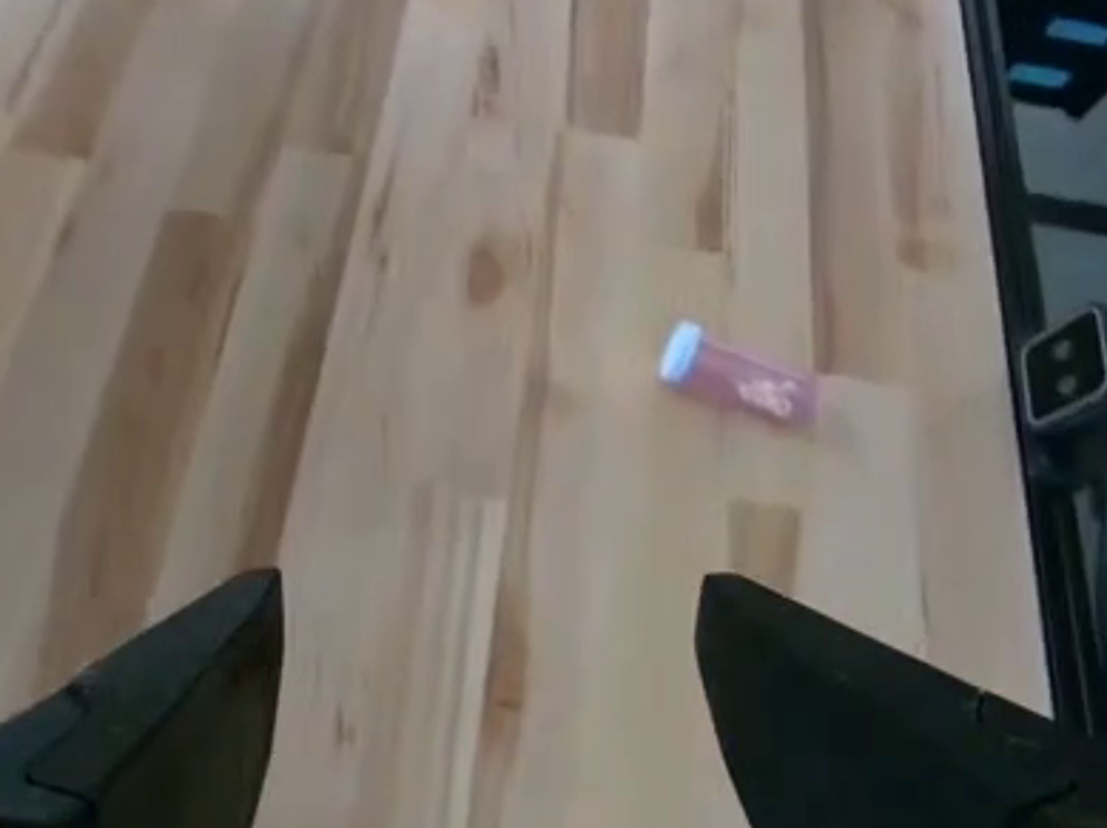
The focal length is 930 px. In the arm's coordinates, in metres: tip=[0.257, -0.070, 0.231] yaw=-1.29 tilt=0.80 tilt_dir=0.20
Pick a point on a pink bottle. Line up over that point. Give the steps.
Pink bottle: pixel (724, 377)
Where the gripper would land: (398, 810)
Error right in the image ≈ 0.143 m
Error up in the image ≈ 0.181 m
Image right, in the arm's axes = (cos(yaw), sin(yaw)) = (cos(-1.29), sin(-1.29)) = (0.277, -0.961)
Image up, in the arm's axes = (-sin(yaw), cos(yaw)) = (0.961, 0.277)
Move = error right * image right + error up * image up = 0.143 * (0.277, -0.961) + 0.181 * (0.961, 0.277) = (0.214, -0.087) m
New position = tip + move = (0.257, -0.070) + (0.214, -0.087) = (0.471, -0.157) m
Length of the move = sqrt(0.214^2 + (-0.087)^2) = 0.231 m
Already lined up (within 0.02 m)? 0.231 >= 0.02, so no
